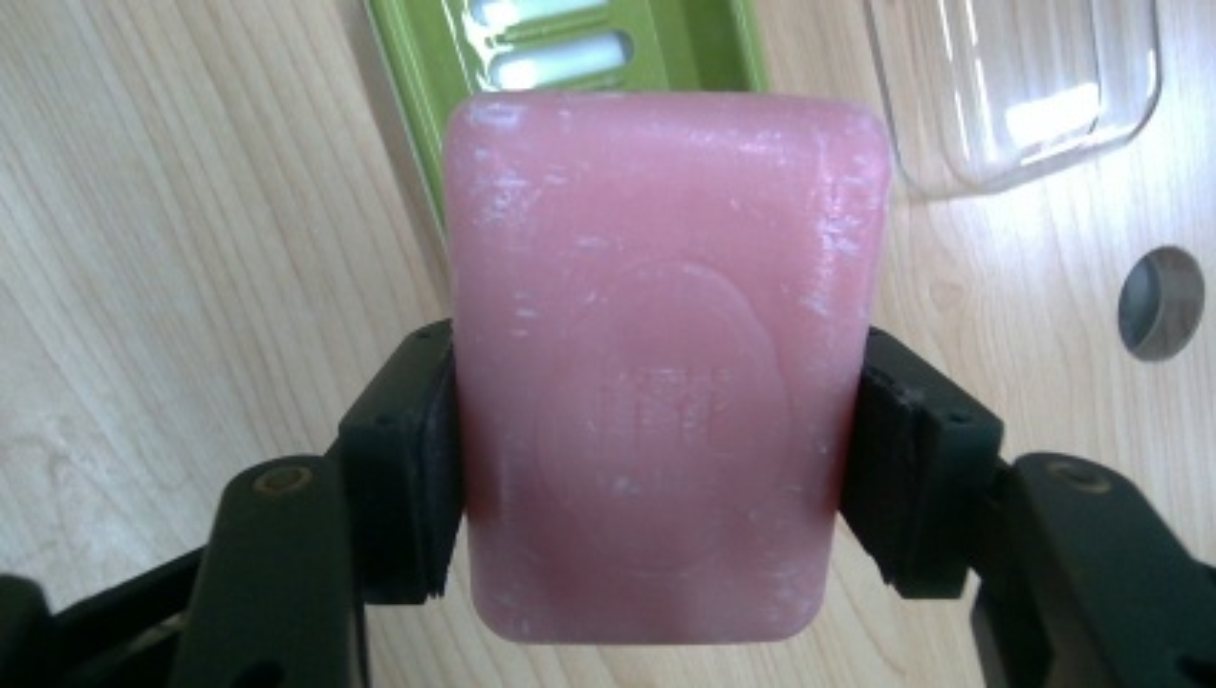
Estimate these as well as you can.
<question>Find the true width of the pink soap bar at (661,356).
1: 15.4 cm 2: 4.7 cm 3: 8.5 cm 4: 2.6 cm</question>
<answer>2</answer>
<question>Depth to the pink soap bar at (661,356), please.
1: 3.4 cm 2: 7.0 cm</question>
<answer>2</answer>
